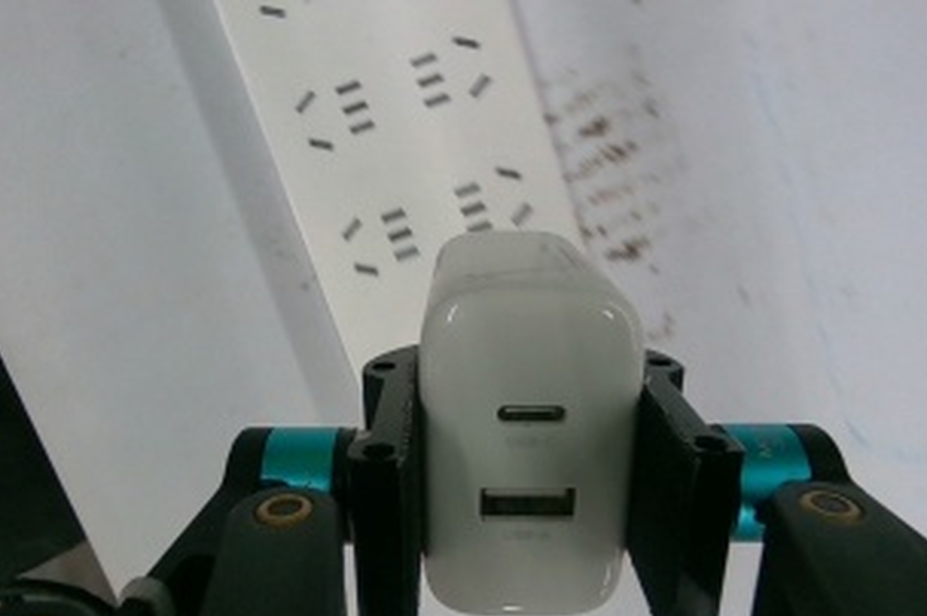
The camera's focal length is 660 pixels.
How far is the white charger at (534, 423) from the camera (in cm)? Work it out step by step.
True size ≈ 2.8 cm
Edges: (428, 423), (632, 423)
Size in the image = 632 - 428 = 204 px
Depth = focal length · true size / size in the image = 660 · 2.8 / 204 = 9.1 cm
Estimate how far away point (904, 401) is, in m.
0.255
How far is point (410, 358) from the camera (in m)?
0.117
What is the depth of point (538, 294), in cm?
8.6
